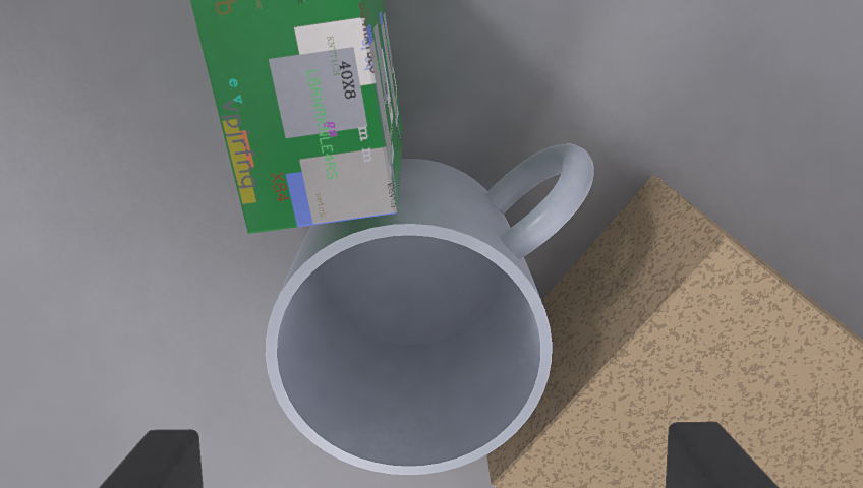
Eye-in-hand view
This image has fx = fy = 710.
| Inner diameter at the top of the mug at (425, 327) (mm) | 80 mm |
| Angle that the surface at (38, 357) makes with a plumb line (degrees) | 90° |
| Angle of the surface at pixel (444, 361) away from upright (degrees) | 2° |
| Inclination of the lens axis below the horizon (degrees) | 69° |
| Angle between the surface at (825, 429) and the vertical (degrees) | 90° |
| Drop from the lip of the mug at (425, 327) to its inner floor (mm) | 77 mm |
